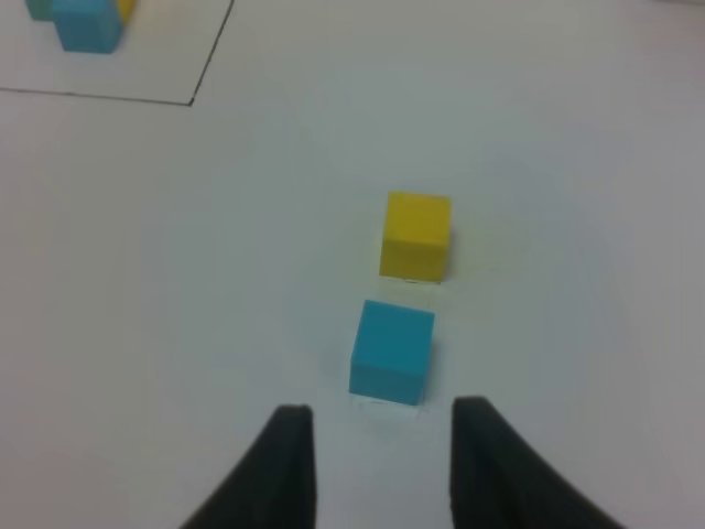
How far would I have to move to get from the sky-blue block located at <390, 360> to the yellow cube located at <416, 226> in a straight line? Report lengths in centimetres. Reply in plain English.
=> approx 9.6 cm
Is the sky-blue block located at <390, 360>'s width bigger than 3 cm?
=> Yes.
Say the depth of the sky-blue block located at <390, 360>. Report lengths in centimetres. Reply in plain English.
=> I'd estimate 36.2 cm.
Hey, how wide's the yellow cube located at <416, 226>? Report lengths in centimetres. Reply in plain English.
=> I'd put it at 3.9 cm.
